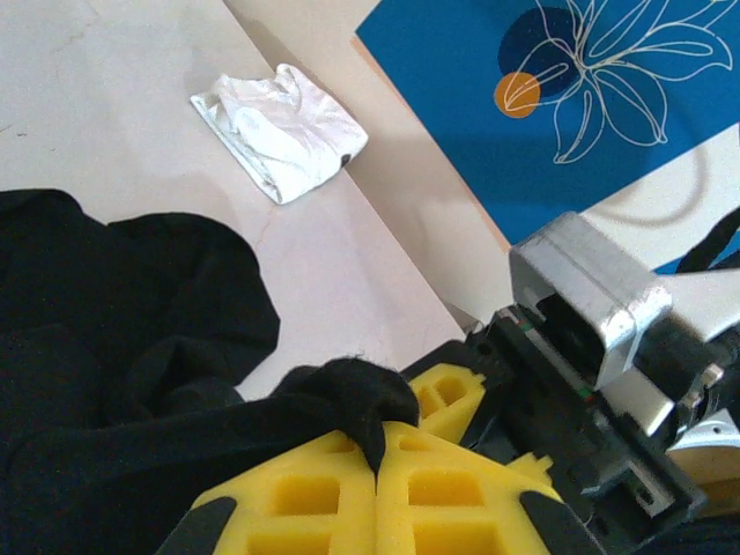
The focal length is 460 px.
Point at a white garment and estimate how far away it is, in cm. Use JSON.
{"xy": [278, 126], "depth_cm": 54.7}
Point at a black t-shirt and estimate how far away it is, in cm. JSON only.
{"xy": [116, 347], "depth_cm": 34.4}
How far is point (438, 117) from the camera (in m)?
0.679
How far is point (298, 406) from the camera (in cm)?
10.1
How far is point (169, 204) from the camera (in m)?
0.463
